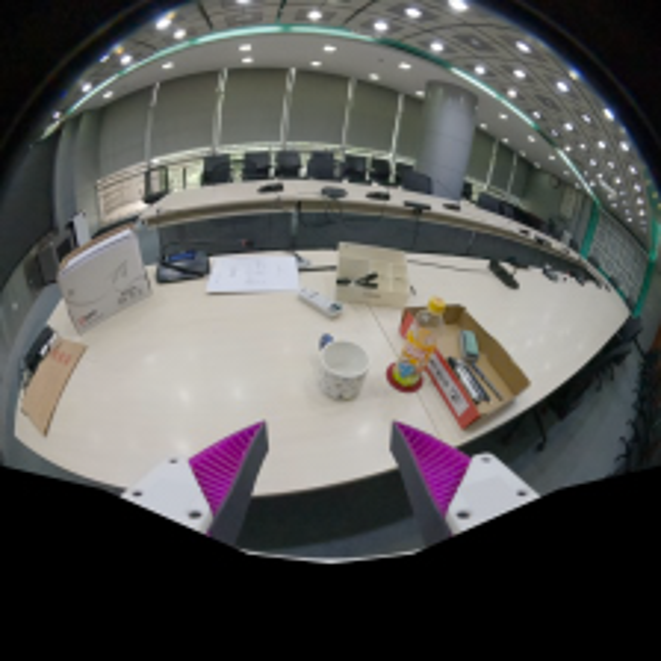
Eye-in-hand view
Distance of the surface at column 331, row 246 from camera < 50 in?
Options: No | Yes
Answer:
No
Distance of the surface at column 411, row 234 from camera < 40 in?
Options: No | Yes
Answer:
No
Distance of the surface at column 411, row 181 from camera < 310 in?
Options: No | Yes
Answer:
Yes
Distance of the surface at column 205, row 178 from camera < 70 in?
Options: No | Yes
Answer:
No
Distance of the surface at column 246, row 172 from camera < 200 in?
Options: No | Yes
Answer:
Yes
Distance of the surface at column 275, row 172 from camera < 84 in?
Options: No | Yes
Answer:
No
